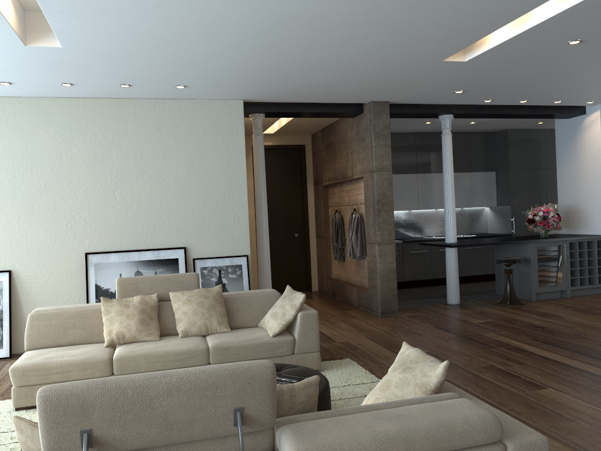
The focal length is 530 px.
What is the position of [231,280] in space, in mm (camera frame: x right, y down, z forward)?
(-879, 703, 6782)

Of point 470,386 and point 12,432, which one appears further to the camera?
point 470,386

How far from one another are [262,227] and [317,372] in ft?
12.5

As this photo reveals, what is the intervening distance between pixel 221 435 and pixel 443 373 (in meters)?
1.06

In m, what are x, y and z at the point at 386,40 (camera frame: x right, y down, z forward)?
(0.78, -1.66, 4.78)

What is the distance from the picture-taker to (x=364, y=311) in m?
7.92

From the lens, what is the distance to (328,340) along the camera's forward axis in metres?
6.17

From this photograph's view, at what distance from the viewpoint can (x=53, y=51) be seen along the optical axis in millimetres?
4652

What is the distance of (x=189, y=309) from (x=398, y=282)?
576 centimetres

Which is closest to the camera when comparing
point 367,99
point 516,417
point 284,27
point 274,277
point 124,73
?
point 516,417

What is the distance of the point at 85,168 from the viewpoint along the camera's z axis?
21.0 feet

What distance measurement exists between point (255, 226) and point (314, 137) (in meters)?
2.01

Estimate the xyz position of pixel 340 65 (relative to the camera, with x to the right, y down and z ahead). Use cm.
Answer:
(42, -166, 552)

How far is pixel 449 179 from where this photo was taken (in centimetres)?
814

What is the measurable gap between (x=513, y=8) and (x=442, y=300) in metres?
5.30

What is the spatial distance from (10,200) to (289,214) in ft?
16.6

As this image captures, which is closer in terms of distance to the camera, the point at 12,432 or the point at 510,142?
the point at 12,432

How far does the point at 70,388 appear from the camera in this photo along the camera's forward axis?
173 centimetres

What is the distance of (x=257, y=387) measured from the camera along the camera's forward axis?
187 cm

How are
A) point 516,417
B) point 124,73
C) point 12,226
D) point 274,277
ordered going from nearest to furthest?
point 516,417 → point 124,73 → point 12,226 → point 274,277

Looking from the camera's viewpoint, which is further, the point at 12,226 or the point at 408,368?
the point at 12,226

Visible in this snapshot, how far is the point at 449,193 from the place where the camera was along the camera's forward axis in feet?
26.7

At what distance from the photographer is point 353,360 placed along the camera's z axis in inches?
209
